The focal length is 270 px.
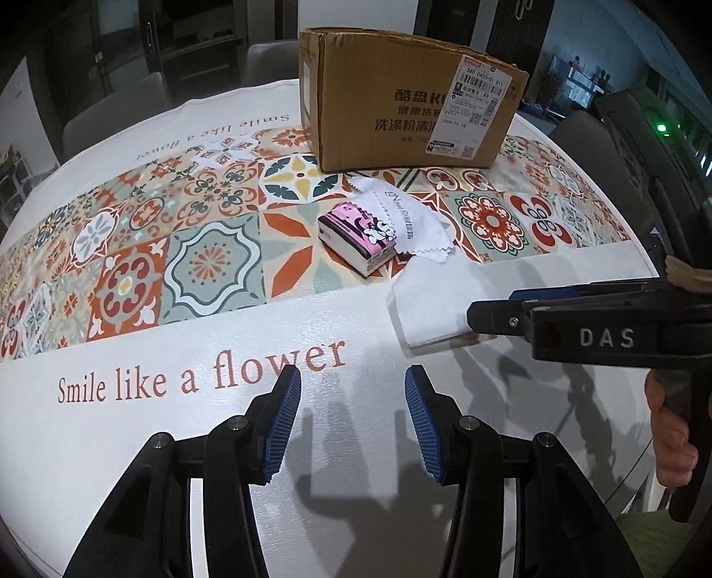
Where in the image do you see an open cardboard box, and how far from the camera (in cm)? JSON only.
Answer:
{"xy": [410, 116], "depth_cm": 22.0}

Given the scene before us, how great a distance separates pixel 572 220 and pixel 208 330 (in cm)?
44.9

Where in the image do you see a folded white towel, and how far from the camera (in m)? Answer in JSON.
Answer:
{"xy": [432, 303], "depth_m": 0.174}

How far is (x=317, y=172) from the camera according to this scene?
26.9cm

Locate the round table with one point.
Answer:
(134, 445)

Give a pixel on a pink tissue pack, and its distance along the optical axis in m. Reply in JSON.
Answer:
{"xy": [356, 240], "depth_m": 0.185}

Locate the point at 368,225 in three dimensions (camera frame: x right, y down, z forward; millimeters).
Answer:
(11, -55, 192)

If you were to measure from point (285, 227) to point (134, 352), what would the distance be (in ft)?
0.542

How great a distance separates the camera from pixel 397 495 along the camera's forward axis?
132 mm

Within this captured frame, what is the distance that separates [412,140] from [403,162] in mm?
31

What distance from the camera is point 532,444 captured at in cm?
6.4

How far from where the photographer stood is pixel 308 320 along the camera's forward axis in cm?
18.4

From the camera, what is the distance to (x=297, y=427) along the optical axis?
14.9cm

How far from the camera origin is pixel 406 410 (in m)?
0.159

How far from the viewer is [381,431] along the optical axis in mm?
152

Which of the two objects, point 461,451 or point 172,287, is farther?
point 172,287

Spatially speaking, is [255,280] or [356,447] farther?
[255,280]

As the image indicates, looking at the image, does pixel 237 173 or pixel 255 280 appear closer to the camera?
pixel 255 280

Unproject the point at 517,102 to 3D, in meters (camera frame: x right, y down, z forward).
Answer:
(0.192, -0.233, 0.211)

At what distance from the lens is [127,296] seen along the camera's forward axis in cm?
18.1

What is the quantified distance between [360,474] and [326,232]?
0.167 metres
